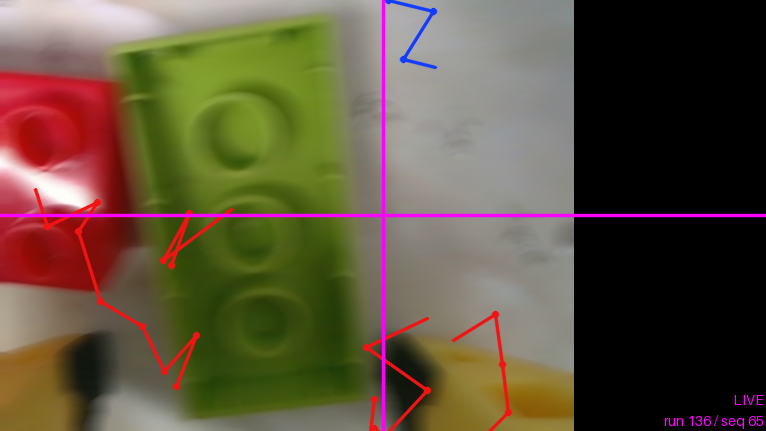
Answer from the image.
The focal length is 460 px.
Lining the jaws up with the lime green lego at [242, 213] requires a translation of 0.1 centimetres left and 3.5 centimetres up.
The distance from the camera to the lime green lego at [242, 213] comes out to 7.6 centimetres.
